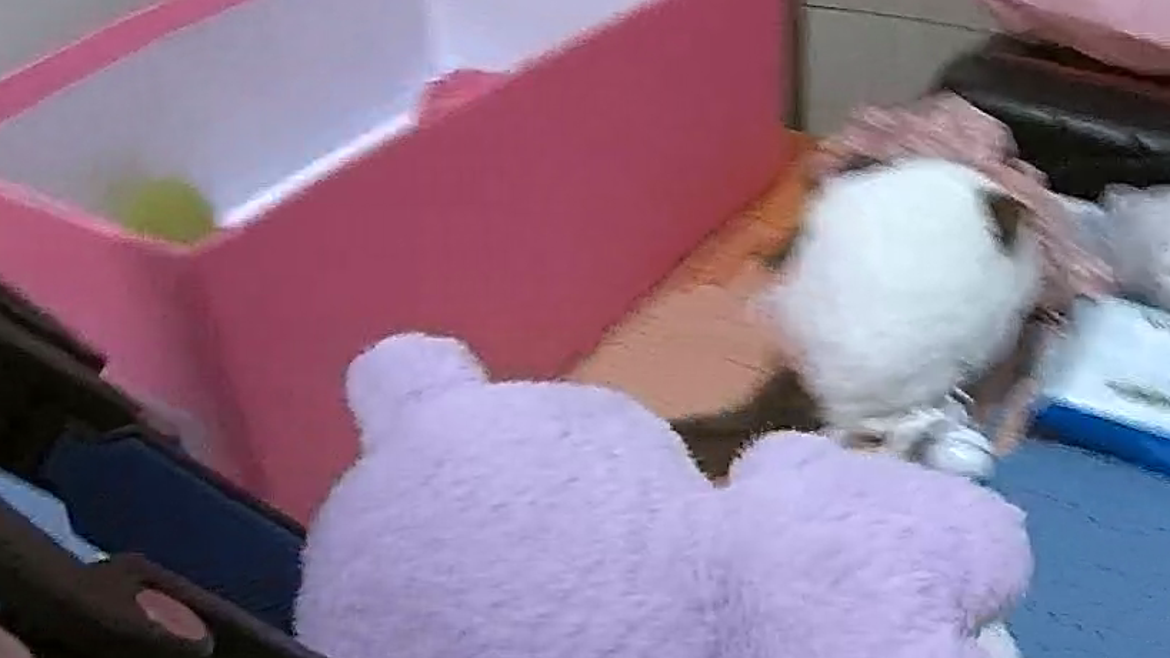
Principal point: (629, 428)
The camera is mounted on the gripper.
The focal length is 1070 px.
Q: Tell me the coordinates of the white plush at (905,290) in the camera's frame of reference, where the axes are x right, y down, z forward, in centimeters.
A: (7.8, -4.3, 29.3)
